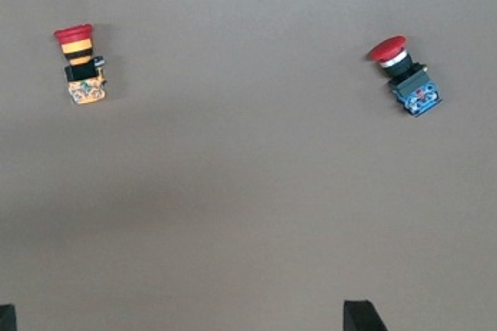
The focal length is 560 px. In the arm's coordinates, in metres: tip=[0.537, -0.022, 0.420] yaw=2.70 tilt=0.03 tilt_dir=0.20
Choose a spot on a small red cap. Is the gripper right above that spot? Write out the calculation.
Small red cap: at (387, 50)
Spot straight below the gripper: (213, 113)
Error right in the image ≈ 0.174 m
Error up in the image ≈ 0.063 m
Image right, in the arm's axes = (cos(yaw), sin(yaw)) = (cos(2.70), sin(2.70)) = (-0.904, 0.427)
Image up, in the arm's axes = (-sin(yaw), cos(yaw)) = (-0.427, -0.904)
Move = error right × image right + error up × image up = 0.174 × (-0.904, 0.427) + 0.063 × (-0.427, -0.904) = (-0.184, 0.017) m
Target = tip + move = (0.537, -0.022) + (-0.184, 0.017) = (0.353, -0.005) m
Distance to move = √((-0.184)² + 0.017²) = 0.185 m
Lined up (within 0.02 m)? 0.185 ≥ 0.02, so no
